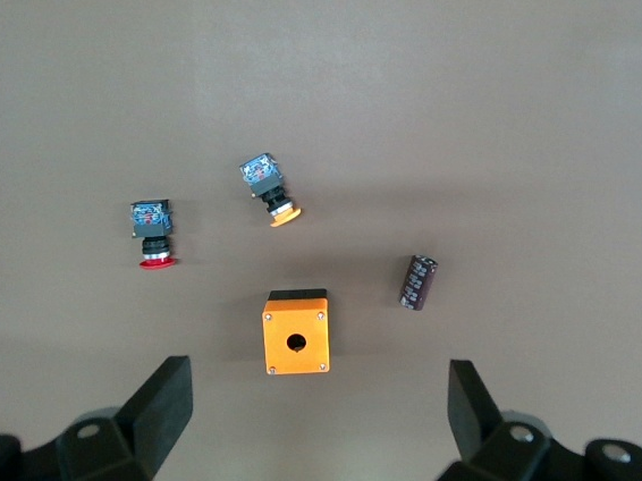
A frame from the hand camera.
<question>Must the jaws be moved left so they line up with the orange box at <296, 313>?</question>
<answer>Yep</answer>
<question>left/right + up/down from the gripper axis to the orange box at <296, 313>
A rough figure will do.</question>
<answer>5 centimetres to the left, 9 centimetres down</answer>
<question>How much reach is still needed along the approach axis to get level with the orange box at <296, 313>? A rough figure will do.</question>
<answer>~32 centimetres</answer>
